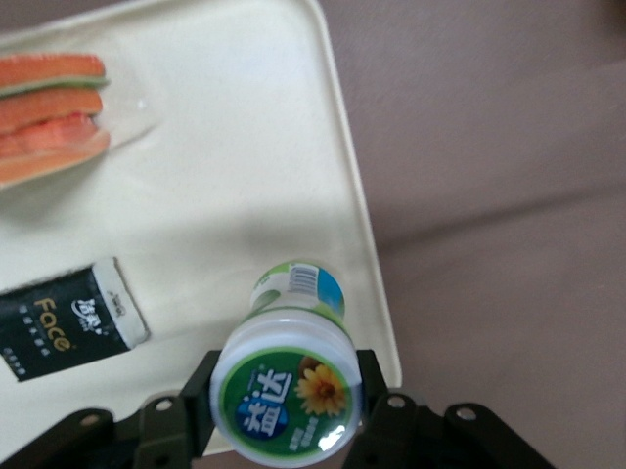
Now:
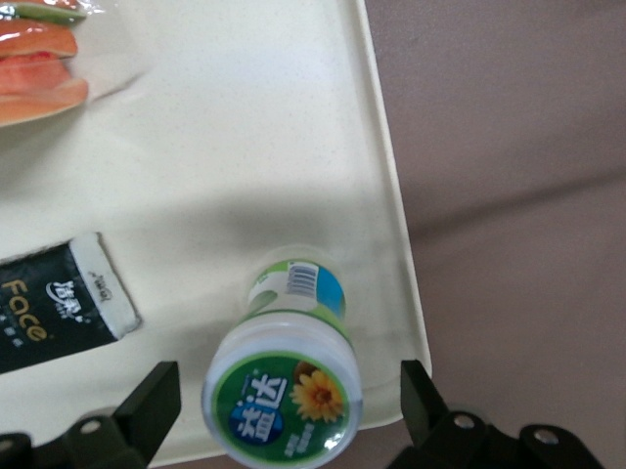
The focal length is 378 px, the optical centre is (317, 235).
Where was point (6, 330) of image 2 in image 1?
[36, 341]
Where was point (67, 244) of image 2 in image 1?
[90, 268]
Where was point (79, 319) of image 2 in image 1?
[99, 331]
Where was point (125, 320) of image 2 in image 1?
[136, 333]
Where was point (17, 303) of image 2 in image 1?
[46, 318]
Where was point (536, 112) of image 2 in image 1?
[482, 157]
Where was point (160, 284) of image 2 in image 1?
[167, 301]
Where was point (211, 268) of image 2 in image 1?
[211, 287]
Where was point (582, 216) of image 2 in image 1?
[525, 242]
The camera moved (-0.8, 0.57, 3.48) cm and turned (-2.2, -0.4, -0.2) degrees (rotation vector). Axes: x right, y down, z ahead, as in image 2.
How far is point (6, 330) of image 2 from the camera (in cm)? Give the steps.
Match in image 1: (36, 341)
Lens distortion: small
Without the rotation = (36, 341) rotated by (2.2, 0.4, 0.2) degrees = (42, 324)
Shift in x = 42 - 6 = 36 px
Pixels from centre = 42 - 317 = -275 px
Depth = (focal length × move right - pixels from centre × move ahead) / shift = (378 × (-0.8) - (-275) × 3.48) / 36 = (-302.4 - (-957)) / 36 = 654.6 / 36 = 18.2 cm
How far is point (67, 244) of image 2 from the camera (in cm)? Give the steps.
Match in image 1: (90, 268)
Lens distortion: small
Without the rotation = (90, 268) rotated by (2.2, 0.4, 0.2) degrees = (94, 253)
Shift in x = 94 - 67 = 27 px
Pixels from centre = 94 - 317 = -223 px
Depth = (focal length × move right - pixels from centre × move ahead) / shift = (378 × (-0.8) - (-223) × 3.48) / 27 = (-302.4 - (-776.04)) / 27 = 473.64 / 27 = 17.5 cm
